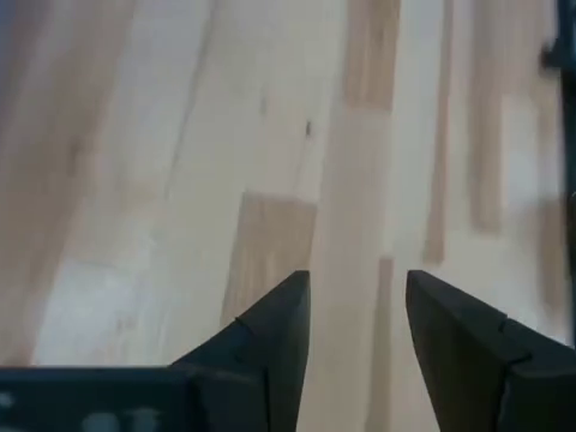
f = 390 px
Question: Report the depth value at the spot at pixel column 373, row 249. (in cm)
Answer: 24.2 centimeters or so.

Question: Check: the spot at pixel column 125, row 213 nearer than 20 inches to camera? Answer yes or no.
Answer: yes

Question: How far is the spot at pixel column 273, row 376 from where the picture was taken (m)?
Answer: Close to 0.061 meters.

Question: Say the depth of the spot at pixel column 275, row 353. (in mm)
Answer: I'd estimate 63 millimeters.

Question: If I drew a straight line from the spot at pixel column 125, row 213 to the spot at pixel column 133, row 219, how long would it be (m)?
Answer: Roughly 0.006 meters in a straight line.

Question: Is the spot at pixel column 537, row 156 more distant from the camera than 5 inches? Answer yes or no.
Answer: yes

